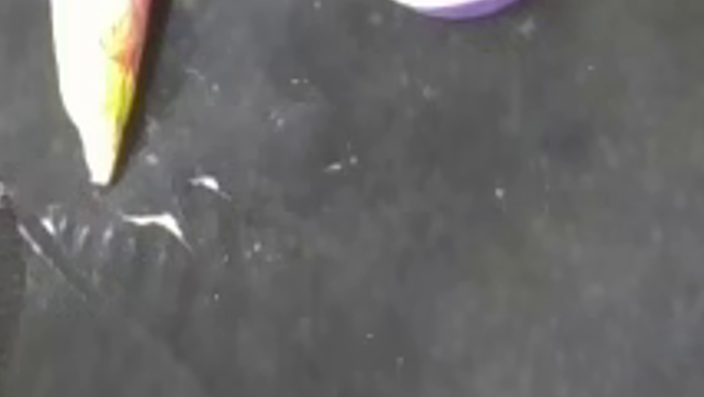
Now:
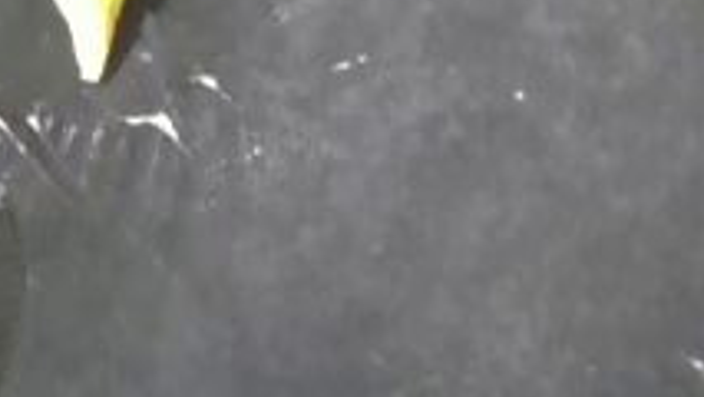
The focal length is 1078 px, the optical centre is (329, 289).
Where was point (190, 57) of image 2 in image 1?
[192, 160]
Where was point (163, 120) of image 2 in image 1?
[169, 220]
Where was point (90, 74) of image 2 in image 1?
[100, 177]
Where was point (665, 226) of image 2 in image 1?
[636, 312]
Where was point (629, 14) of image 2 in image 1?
[597, 116]
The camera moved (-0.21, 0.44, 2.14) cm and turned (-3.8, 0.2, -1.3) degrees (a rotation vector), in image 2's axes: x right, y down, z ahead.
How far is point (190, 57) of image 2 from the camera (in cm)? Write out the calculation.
Match in image 1: (192, 160)
Lens distortion: small
Corrected for the turn = (192, 160) rotated by (3.8, -0.2, 1.3) degrees = (191, 84)
Parallax in y = 84 - 57 = 27 px
Pixels from centre = 84 - 289 = -205 px
Depth = (focal length * move down - pixels from centre * move ahead) / parallax = (1078 * 0.44 - (-205) * 2.14) / 27 = (474.32 - (-438.7)) / 27 = 913.02 / 27 = 33.8 cm
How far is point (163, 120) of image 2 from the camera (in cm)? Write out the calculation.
Match in image 1: (169, 220)
Lens distortion: small
Corrected for the turn = (169, 220) rotated by (3.8, -0.2, 1.3) degrees = (167, 144)
Parallax in y = 144 - 120 = 24 px
Pixels from centre = 144 - 289 = -145 px
Depth = (focal length * move down - pixels from centre * move ahead) / parallax = (1078 * 0.44 - (-145) * 2.14) / 24 = (474.32 - (-310.3)) / 24 = 784.62 / 24 = 32.7 cm
